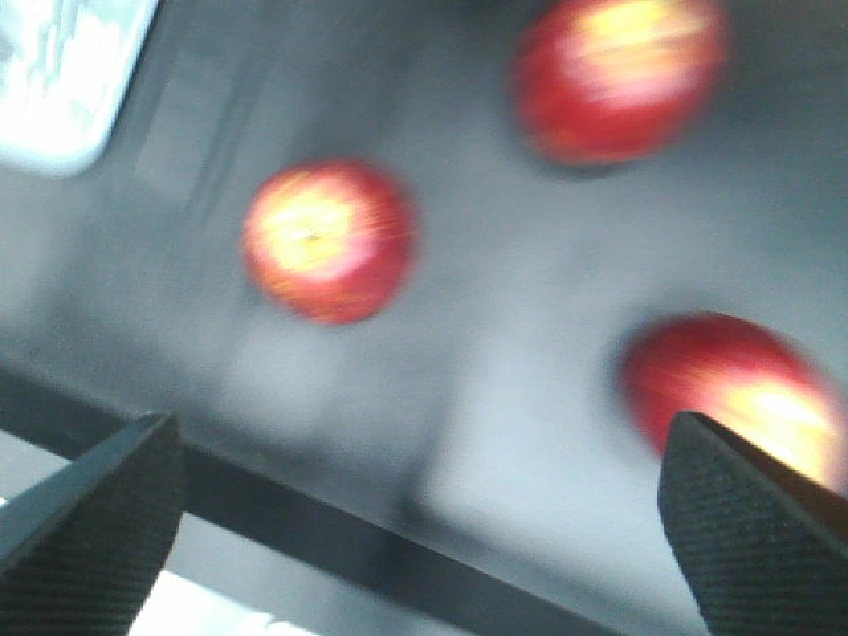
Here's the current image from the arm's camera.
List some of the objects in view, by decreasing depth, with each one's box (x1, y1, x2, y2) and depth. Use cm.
white plastic tray: [0, 0, 156, 176]; 30.7 cm
shiny red apple: [515, 0, 729, 164]; 26.6 cm
shiny red apple: [621, 313, 848, 492]; 26.5 cm
shiny red apple: [242, 159, 415, 323]; 25.7 cm

